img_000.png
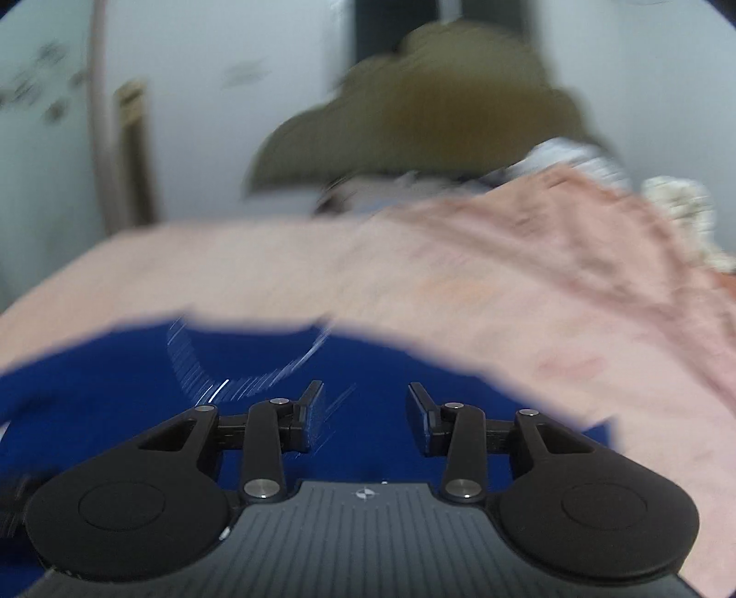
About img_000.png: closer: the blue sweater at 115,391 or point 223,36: The blue sweater at 115,391.
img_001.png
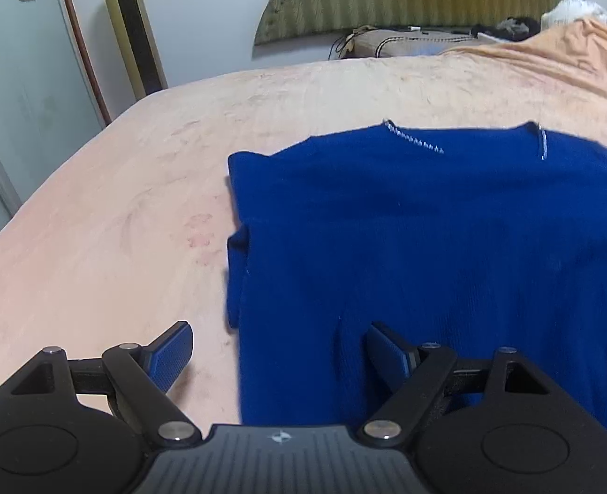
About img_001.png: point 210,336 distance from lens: 18.1 cm.
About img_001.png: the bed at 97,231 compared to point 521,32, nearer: The bed at 97,231.
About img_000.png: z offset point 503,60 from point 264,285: 75.3 cm.
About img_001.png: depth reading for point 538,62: 51.6 cm.
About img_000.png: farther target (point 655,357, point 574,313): Point 574,313.
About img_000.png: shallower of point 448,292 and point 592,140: Point 448,292.
